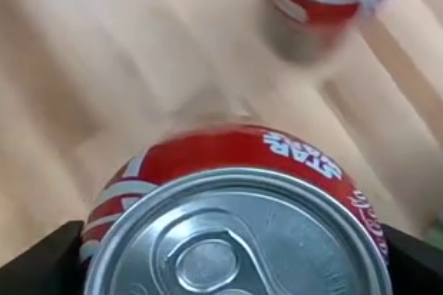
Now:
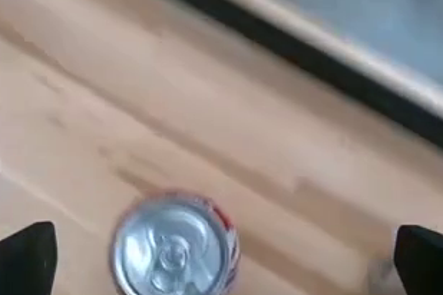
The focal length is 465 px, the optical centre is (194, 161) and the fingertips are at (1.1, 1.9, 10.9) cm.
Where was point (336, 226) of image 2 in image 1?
out of view
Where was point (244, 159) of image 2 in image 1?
out of view
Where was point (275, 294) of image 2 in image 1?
[382, 95]
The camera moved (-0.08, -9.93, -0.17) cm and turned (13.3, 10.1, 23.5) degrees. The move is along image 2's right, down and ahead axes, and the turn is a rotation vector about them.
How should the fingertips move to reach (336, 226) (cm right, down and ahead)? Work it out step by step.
Match in image 1: out of view, so can't triangulate
Depth by eye ≈ 33.4 cm
Right of the camera = (x - centre x) × depth / focal length = (336 - 194) × 33.4 / 465 = 10.2 cm
Down from the camera = (y - centre y) × depth / focal length = (226 - 161) × 33.4 / 465 = 4.7 cm
From the fingertips = (right, down, depth) - fingertips = (10.2, 4.7, 33.4) - (1.1, 1.9, 10.9) = (9.1, 2.8, 22.5) cm
Is that point where the fingertips would close? no
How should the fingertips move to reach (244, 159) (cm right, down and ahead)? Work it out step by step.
Match in image 1: out of view, so can't triangulate
Depth by eye ≈ 34.3 cm
Right of the camera = (x - centre x) × depth / focal length = (244 - 194) × 34.3 / 465 = 3.7 cm
Down from the camera = (y - centre y) × depth / focal length = (159 - 161) × 34.3 / 465 = -0.1 cm
From the fingertips = (right, down, depth) - fingertips = (3.7, -0.1, 34.3) - (1.1, 1.9, 10.9) = (2.6, -2.0, 23.4) cm
Is that point where the fingertips would close? no
